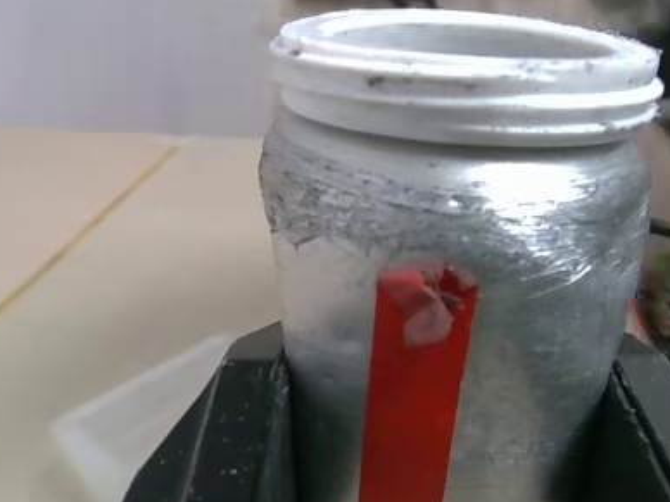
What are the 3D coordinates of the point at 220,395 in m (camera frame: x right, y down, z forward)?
(-0.013, 0.016, 0.075)

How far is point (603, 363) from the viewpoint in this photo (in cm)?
7.1

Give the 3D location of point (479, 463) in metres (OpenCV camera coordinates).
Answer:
(0.015, 0.022, 0.070)

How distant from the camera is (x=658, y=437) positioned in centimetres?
6.6

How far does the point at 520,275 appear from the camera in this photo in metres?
0.06

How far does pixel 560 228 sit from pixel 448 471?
28 mm

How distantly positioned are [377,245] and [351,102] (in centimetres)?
1.3

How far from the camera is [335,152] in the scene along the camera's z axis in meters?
0.07

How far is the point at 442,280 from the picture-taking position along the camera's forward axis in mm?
63

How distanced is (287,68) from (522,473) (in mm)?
48

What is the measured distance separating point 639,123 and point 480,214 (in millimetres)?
19

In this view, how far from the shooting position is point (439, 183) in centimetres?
6.2

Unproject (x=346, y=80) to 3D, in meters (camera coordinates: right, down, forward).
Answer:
(0.001, -0.015, 0.062)

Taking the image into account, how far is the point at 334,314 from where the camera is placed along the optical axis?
0.227ft

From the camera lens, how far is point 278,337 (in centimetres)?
8.6

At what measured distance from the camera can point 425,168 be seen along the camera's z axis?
0.204 ft

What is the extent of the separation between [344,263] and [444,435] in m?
0.02
